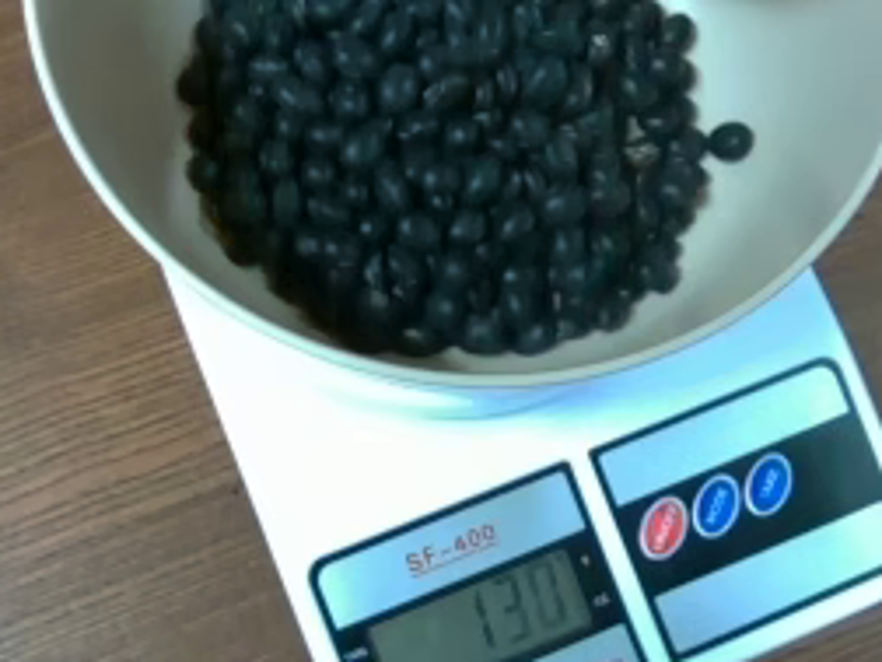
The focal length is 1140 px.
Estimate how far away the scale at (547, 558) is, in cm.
28.3
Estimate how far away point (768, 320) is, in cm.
28.5
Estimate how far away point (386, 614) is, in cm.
26.8
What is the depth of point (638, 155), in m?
0.26
